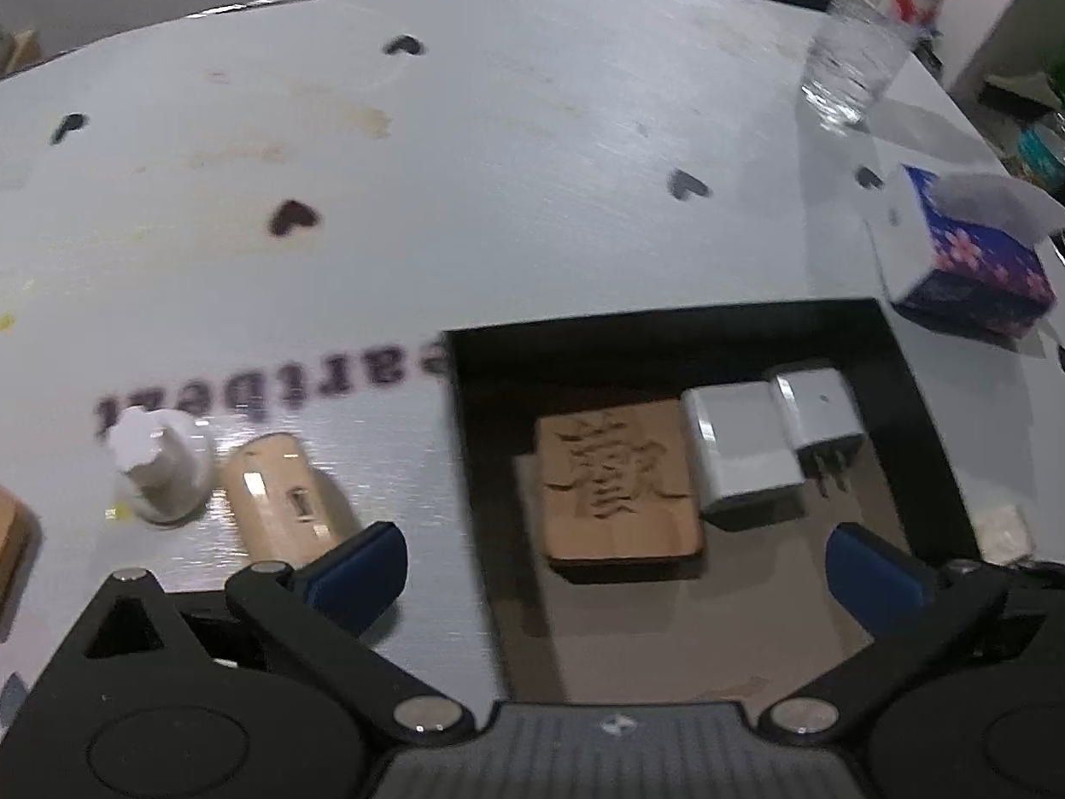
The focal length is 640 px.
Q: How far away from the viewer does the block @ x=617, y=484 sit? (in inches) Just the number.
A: 10.2
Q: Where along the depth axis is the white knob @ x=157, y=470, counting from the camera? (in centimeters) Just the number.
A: 20.6
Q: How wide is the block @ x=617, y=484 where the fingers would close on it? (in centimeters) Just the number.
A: 6.6
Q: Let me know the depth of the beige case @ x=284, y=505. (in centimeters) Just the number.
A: 20.4
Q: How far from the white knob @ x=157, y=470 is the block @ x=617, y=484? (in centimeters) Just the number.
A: 19.3
